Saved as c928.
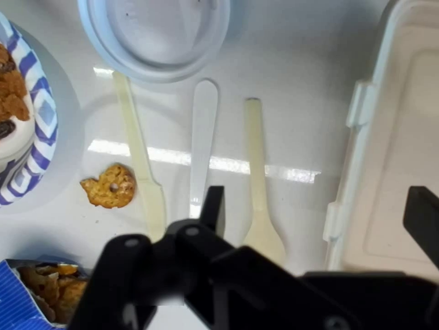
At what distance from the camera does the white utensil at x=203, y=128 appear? 24.7 centimetres
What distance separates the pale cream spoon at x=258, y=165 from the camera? 25.2 centimetres
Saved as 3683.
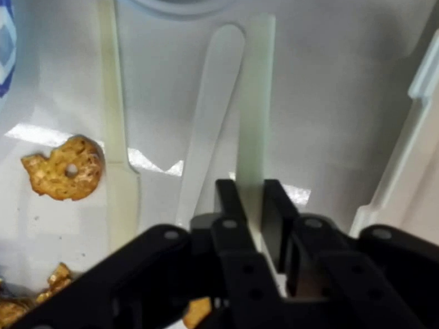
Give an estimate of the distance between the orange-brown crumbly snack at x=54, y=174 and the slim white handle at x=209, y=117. 8.7 centimetres
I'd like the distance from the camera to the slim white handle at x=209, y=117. 21.1 centimetres
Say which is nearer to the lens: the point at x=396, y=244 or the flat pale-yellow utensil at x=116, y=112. the point at x=396, y=244
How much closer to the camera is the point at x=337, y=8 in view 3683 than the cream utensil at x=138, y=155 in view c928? 5.7 centimetres
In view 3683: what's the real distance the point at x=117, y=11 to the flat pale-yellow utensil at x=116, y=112 4.8 centimetres
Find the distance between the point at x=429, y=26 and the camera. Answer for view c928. 20.6 centimetres
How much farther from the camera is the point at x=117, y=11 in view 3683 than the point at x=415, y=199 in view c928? 4.7 centimetres
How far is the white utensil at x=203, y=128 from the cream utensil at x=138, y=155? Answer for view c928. 5.4 centimetres
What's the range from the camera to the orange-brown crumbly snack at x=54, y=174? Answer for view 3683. 20.7 centimetres
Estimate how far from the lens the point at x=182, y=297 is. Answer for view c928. 11.9 centimetres
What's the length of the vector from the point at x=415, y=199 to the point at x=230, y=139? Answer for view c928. 13.6 centimetres
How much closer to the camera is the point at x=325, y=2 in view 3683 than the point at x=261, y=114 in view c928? 3.9 centimetres
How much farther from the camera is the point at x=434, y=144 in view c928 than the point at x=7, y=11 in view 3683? 7.7 centimetres
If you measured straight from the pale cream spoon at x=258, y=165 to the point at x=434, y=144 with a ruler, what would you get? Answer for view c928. 12.9 centimetres
